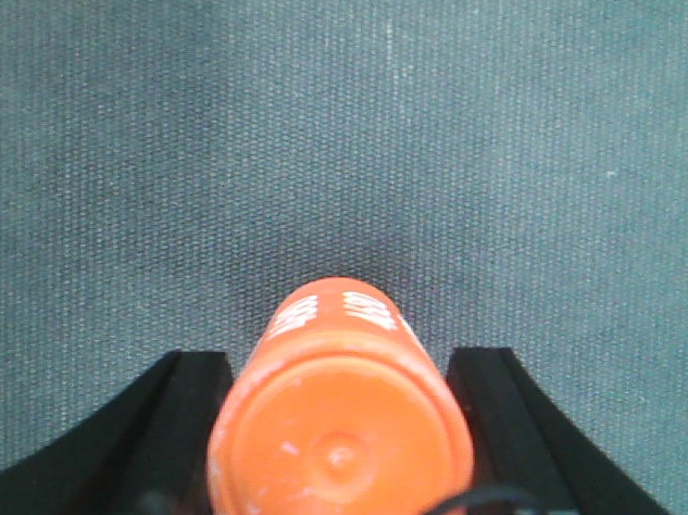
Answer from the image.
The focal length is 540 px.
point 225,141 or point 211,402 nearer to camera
point 211,402

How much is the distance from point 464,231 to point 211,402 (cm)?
roughly 10.5 centimetres

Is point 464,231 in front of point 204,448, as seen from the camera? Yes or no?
no

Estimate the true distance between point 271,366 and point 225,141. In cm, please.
roughly 9.1 centimetres

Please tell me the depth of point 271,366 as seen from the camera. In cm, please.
roughly 9.8 centimetres

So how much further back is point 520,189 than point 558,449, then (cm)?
roughly 8.9 centimetres

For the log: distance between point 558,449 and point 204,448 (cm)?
roughly 5.2 centimetres

